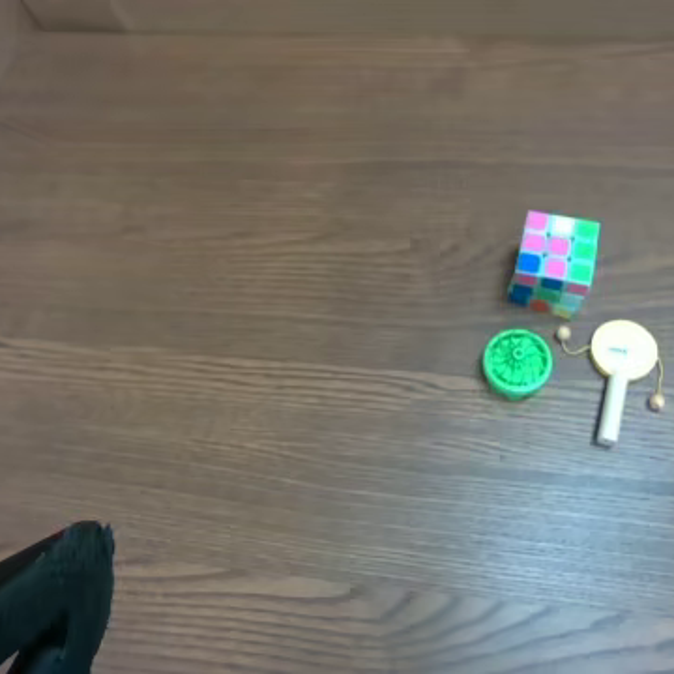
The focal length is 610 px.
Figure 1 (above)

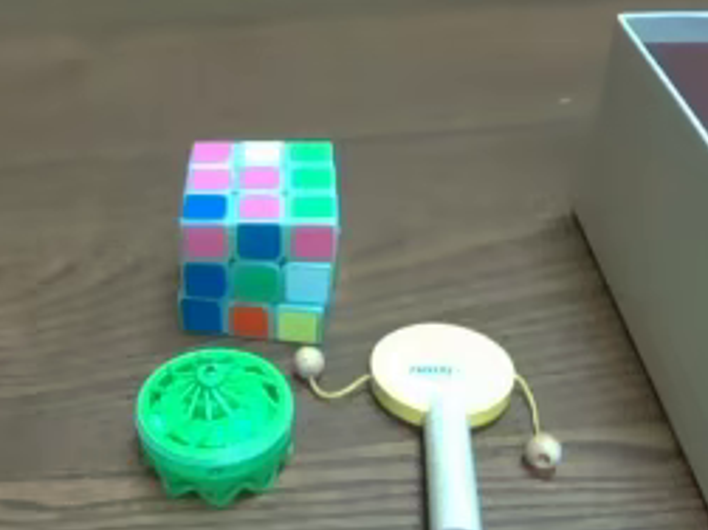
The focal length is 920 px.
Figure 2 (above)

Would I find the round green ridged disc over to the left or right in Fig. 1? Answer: right
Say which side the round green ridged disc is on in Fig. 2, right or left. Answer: left
